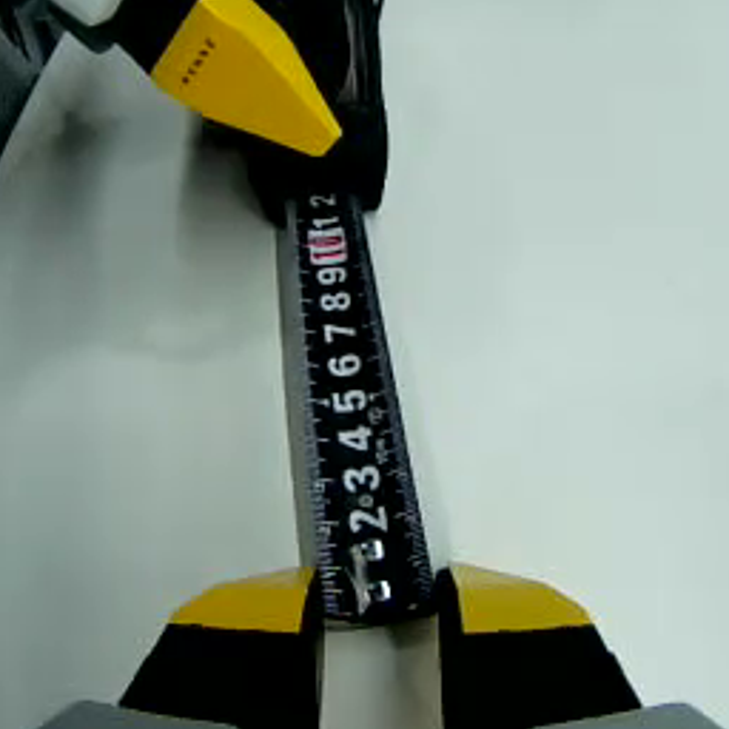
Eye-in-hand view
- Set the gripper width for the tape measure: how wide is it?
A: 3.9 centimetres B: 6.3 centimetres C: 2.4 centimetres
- C
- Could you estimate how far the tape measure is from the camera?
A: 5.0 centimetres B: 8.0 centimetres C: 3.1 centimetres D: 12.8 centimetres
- D
